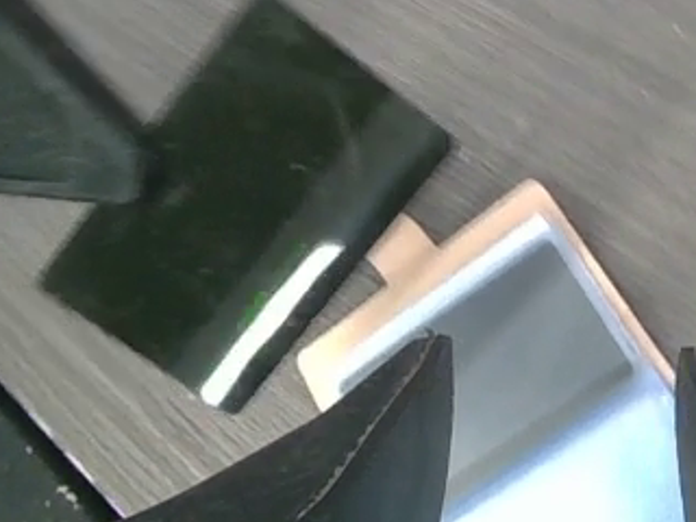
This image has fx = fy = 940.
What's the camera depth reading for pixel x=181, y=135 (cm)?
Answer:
21.2 cm.
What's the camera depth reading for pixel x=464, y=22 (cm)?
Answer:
34.9 cm.
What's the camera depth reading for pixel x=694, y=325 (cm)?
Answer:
27.5 cm.
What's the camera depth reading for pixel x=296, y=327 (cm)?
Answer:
22.2 cm.
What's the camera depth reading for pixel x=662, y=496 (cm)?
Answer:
25.7 cm.
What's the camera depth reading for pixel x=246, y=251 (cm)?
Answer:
21.6 cm.
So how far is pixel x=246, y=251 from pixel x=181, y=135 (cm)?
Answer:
2.8 cm.
